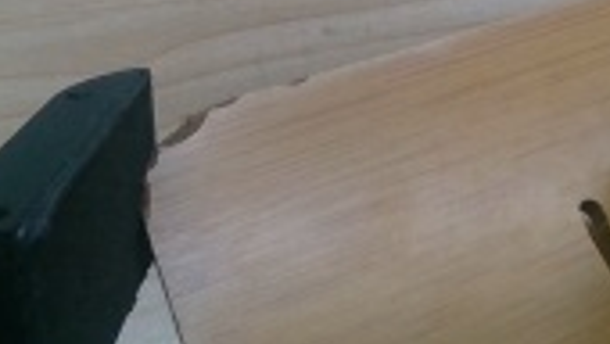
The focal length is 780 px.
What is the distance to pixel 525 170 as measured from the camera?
0.092m

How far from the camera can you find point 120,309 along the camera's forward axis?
0.087m

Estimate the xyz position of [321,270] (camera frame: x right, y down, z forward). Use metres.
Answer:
(0.002, 0.010, 0.087)

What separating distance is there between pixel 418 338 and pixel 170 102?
117 mm

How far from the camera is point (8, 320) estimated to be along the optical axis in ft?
0.222

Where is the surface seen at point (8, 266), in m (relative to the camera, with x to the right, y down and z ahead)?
(-0.024, 0.007, 0.066)

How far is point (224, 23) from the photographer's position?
19.9 cm

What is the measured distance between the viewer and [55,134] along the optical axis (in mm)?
82

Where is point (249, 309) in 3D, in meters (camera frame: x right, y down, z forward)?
(-0.006, 0.014, 0.085)

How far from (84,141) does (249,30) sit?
0.124 meters

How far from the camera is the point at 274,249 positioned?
8.8cm

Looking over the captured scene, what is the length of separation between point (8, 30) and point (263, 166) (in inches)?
4.93

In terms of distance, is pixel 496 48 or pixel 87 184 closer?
pixel 87 184

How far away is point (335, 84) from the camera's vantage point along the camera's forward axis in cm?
10.0

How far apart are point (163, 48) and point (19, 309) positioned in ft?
0.438

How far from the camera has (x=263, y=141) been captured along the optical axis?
95mm

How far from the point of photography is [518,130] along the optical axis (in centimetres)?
9.5
